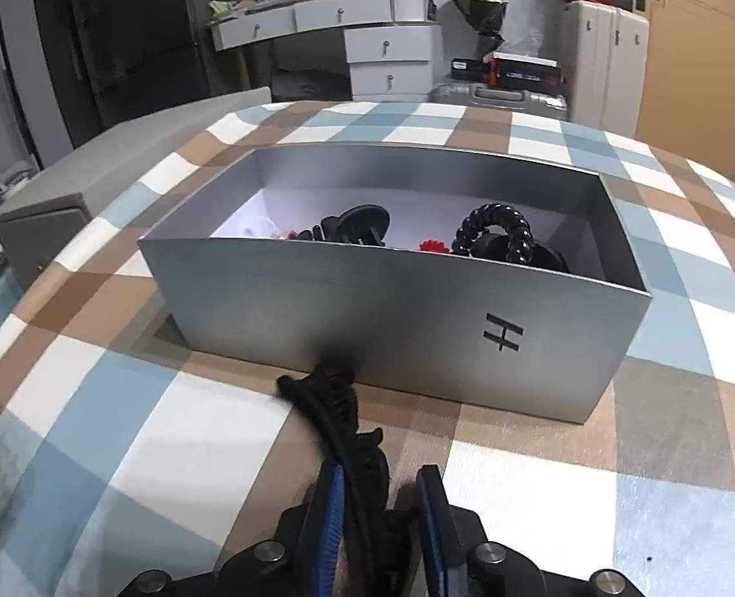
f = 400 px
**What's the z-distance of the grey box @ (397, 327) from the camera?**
12.7 centimeters

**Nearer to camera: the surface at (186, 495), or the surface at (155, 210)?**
The surface at (186, 495)

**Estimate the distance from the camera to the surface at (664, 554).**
8.4 centimeters

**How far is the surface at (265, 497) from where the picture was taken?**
12.0 centimeters

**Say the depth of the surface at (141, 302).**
21.7 centimeters

